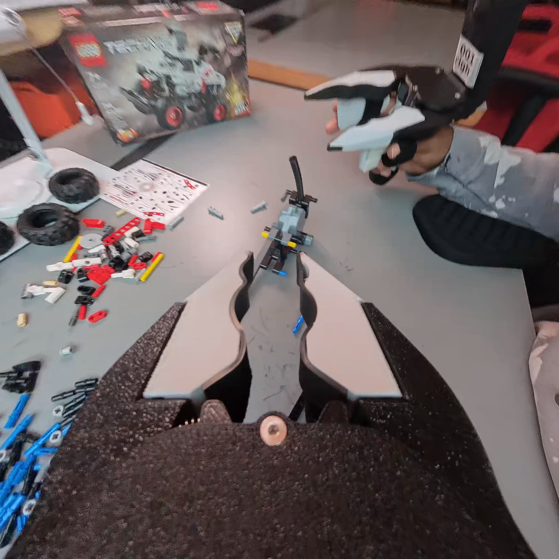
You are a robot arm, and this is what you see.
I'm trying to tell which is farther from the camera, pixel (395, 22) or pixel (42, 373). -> pixel (395, 22)
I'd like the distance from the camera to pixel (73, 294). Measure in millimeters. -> roughly 252 mm
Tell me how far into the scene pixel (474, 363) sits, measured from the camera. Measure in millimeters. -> roughly 234 mm
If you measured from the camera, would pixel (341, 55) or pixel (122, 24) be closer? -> pixel (122, 24)
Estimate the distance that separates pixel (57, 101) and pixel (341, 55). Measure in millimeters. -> roughly 1787 mm
